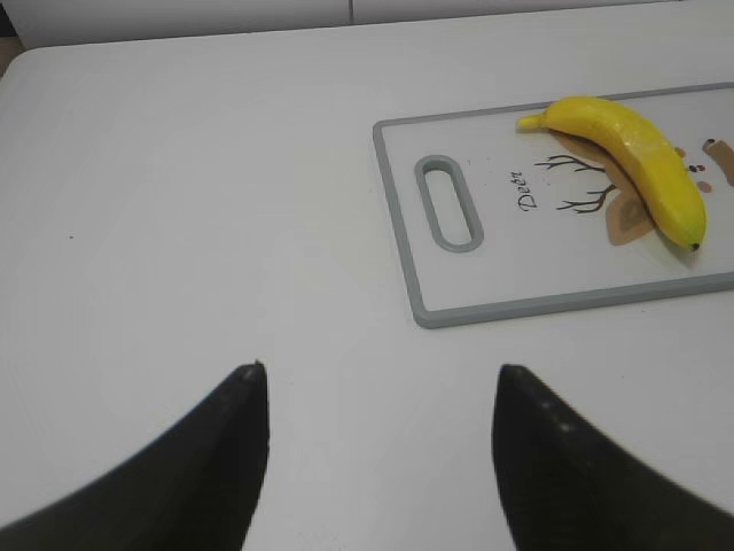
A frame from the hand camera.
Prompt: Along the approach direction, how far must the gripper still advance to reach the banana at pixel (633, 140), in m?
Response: Roughly 0.361 m.

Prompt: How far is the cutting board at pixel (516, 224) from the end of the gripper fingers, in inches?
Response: That's about 13.7 in.

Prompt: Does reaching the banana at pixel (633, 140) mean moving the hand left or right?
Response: My answer: right.

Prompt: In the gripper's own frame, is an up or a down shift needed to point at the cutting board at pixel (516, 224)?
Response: Move down.

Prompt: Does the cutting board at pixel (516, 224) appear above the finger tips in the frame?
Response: Yes.

